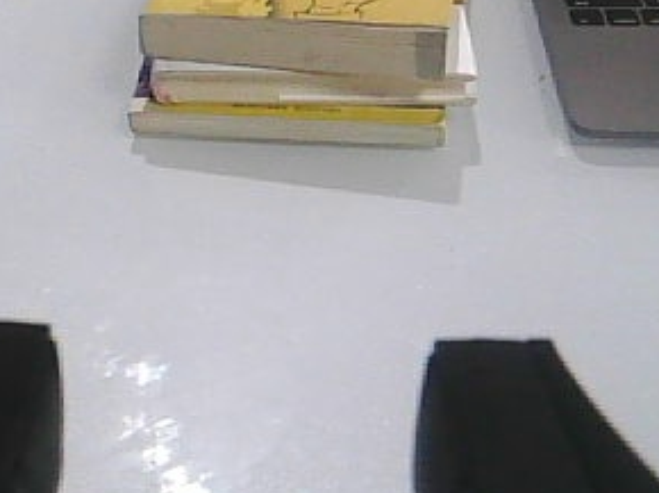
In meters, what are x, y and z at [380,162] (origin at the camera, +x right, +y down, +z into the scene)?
(0.024, -0.040, 0.532)

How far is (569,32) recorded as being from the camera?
600 millimetres

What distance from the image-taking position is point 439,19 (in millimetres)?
497

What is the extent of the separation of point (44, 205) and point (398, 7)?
7.31 inches

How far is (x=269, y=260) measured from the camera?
0.483 metres

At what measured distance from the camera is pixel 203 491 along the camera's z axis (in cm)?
39.9

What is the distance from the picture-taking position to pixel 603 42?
1.948ft

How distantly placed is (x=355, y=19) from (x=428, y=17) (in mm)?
33

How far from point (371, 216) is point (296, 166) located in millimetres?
49

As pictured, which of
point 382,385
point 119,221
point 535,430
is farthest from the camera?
point 119,221

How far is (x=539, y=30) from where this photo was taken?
0.617 meters

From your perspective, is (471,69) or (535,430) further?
(471,69)

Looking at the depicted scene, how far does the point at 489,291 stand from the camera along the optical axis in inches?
18.64

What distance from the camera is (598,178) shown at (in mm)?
528

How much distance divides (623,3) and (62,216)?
1.090ft

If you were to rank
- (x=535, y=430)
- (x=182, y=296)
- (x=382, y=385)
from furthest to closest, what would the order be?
(x=182, y=296)
(x=382, y=385)
(x=535, y=430)

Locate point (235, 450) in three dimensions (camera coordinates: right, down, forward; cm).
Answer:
(-3.5, 7.4, 41.2)

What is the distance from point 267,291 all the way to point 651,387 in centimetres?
15.4

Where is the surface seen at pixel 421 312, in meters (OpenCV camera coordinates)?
(0.037, 0.027, 0.464)

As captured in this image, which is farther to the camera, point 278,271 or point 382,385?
point 278,271

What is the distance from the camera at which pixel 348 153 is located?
0.537 m

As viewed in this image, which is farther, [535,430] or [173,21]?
[173,21]

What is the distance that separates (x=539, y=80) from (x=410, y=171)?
0.339 feet
